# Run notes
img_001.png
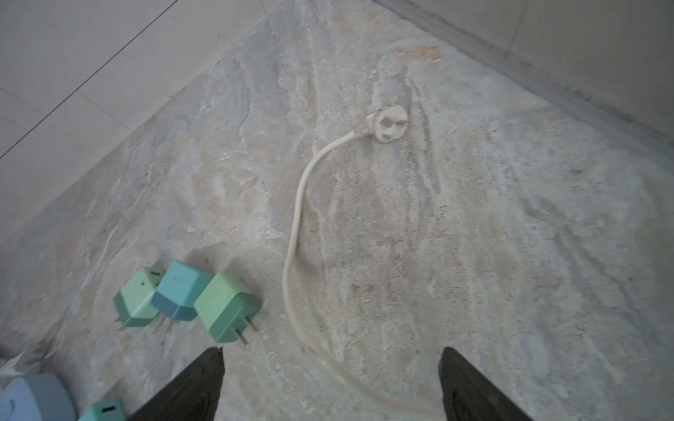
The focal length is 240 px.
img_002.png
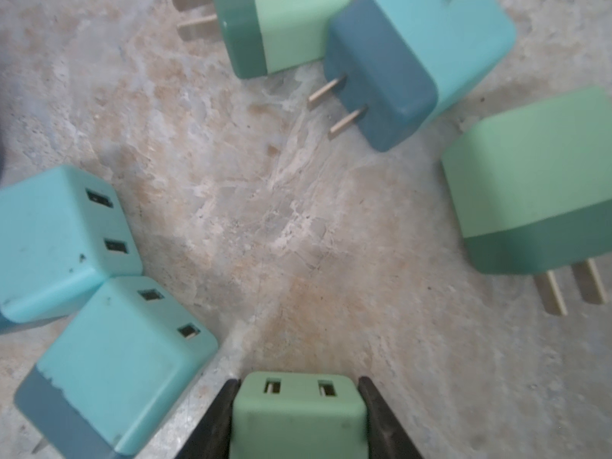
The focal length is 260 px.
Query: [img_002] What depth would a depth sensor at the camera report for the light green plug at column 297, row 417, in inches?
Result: Looks like 2.7 in.
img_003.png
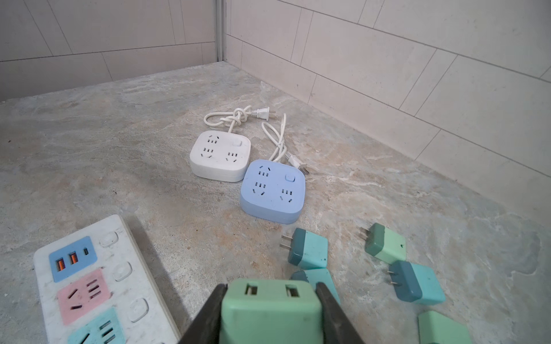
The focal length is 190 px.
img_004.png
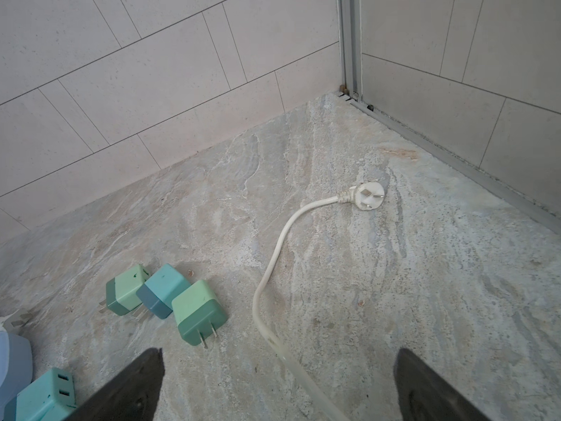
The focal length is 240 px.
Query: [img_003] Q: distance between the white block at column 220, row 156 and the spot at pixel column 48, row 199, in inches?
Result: roughly 9.4 in
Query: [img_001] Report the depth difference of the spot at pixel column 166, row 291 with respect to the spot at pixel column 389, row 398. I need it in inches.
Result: Around 2.4 in, I think.
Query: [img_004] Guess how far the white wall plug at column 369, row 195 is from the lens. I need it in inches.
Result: Its depth is about 10.6 in.
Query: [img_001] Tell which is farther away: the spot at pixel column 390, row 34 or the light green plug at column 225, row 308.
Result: The spot at pixel column 390, row 34 is farther.
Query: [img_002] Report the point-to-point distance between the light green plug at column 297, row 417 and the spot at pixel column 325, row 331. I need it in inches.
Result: Close to 1.3 in.
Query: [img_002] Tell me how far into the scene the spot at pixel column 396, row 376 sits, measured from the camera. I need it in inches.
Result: About 3.8 in.
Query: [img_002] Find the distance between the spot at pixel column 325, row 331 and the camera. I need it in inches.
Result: About 3.9 in.
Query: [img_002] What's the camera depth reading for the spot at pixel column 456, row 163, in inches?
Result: 3.7 in.
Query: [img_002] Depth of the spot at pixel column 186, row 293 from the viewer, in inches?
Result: Roughly 3.9 in from the viewpoint.
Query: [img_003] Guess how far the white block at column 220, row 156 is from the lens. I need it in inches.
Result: The camera is 12.8 in from the white block at column 220, row 156.
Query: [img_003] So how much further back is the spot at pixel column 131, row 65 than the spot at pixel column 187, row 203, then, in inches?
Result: 11.1 in.
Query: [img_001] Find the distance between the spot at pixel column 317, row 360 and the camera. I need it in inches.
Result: 7.6 in or so.
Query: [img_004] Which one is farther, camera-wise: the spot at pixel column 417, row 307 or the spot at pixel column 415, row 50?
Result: Looks like the spot at pixel column 415, row 50.
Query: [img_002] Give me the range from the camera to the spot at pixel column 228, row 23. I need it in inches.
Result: The camera is 3.4 in from the spot at pixel column 228, row 23.
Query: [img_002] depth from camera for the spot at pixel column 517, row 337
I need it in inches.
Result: I'd say 3.9 in.
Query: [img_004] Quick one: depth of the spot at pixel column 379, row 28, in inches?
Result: 17.1 in, roughly.
